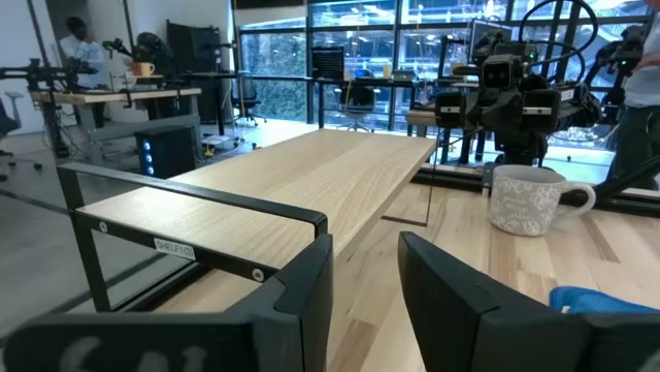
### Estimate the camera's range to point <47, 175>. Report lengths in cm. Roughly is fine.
338 cm

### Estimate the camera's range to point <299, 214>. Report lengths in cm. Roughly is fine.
16 cm

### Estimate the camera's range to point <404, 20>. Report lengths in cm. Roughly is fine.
396 cm

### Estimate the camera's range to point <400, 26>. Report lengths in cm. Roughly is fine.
399 cm

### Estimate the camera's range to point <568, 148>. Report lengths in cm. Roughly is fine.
367 cm

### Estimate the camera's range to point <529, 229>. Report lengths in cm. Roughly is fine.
52 cm

